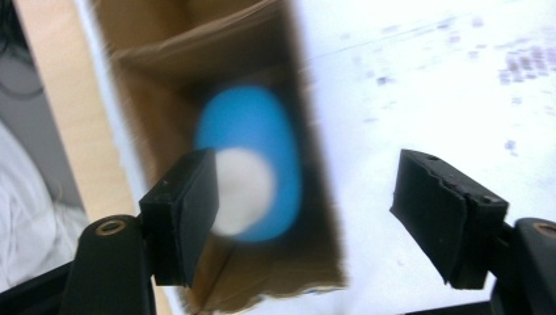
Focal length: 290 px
1. Could you tell me how far apart the bottle at x=262, y=146 and pixel x=516, y=120 really are? Roughly is fine. Write numbers in words.
eleven inches
2. distance pixel x=540, y=20 and pixel x=416, y=53
Roughly is fine. Write numbers in words.
four inches
3. Is the bottle at x=262, y=146 more remote from the camera than pixel x=516, y=120?
nope
4. What's the depth to pixel x=341, y=67? Roughly is fine. Write numbers in words.
eleven inches
5. the depth at pixel x=367, y=20? Roughly is fine. Write numbers in words.
eleven inches
6. How far back from pixel x=489, y=210 is pixel x=429, y=63 along the optical axis? Roughly is fine. Write numbers in words.
eight inches
